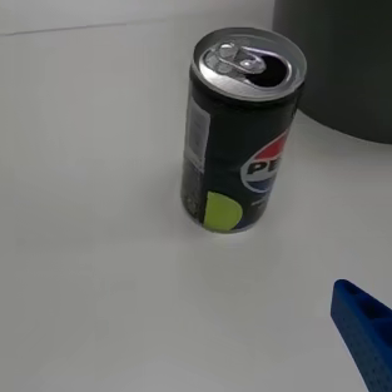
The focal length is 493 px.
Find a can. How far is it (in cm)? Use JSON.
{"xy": [241, 131], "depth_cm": 22.2}
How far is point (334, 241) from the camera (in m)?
0.276
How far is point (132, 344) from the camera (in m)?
0.239
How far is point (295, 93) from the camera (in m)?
0.215
